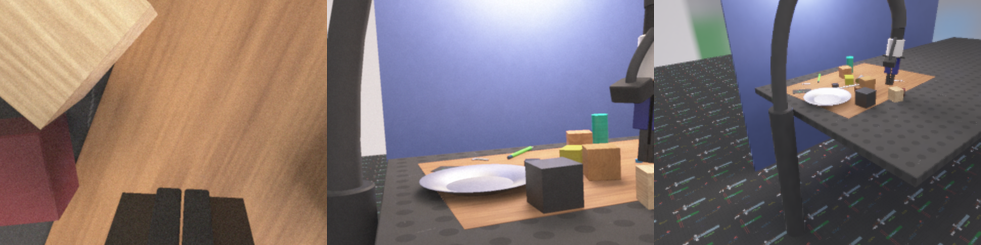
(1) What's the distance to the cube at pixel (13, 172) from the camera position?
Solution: 0.110 m
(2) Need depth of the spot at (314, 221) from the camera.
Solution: 0.143 m
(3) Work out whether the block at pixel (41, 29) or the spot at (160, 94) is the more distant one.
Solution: the spot at (160, 94)
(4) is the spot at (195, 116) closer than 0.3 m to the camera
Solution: yes
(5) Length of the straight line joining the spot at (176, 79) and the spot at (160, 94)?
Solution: 0.008 m
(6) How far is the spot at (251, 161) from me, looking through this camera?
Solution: 0.138 m
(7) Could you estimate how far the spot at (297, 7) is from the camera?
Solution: 0.125 m
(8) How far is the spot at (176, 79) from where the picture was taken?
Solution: 0.131 m
